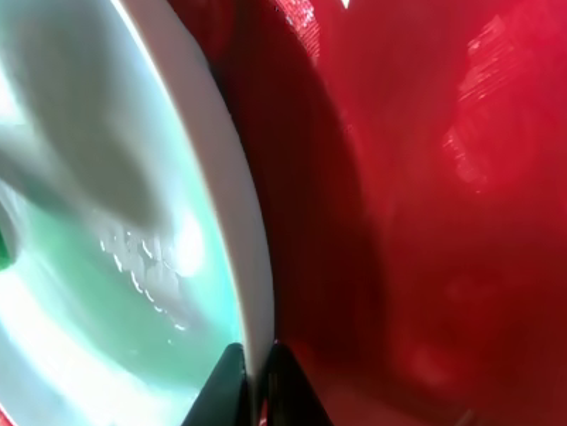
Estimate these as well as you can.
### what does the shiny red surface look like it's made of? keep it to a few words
glossy plastic, by the look of it

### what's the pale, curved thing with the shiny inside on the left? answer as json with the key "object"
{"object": "bowl or dish"}

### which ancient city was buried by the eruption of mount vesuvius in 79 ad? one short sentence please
the roman city of pompeii was buried by that eruption.

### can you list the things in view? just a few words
pale bowl or dish, shiny red surface, dark gripper tips

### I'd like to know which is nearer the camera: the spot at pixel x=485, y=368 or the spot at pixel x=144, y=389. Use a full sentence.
Comparing how far the spot at pixel x=485, y=368 and the spot at pixel x=144, y=389 are from the camera, the nearer is the spot at pixel x=485, y=368.

